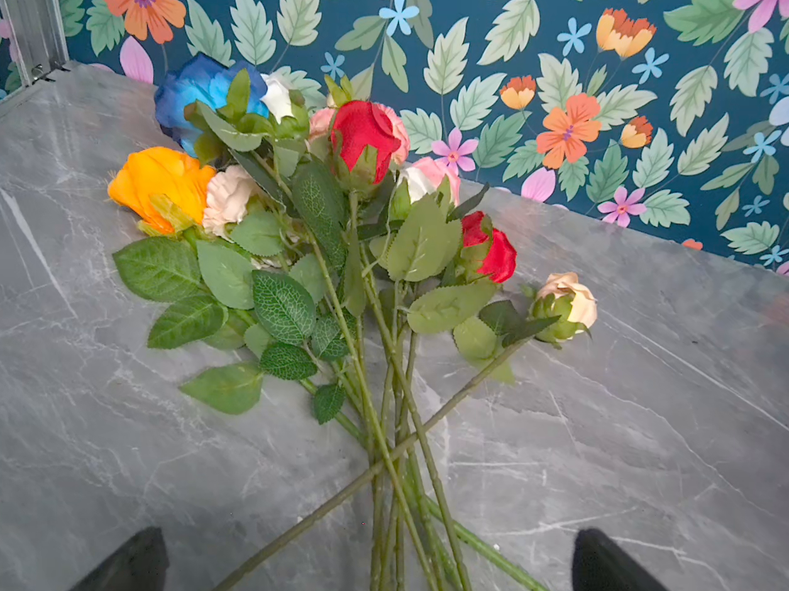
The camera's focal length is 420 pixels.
the flowers near (316, 213) offset above or below gripper aim (wrist camera)	0.7 in up.
fingertip plane to the flowers near (316, 213)	8.3 in.
the flowers near (316, 213) side relative to gripper (left/right)	Left.
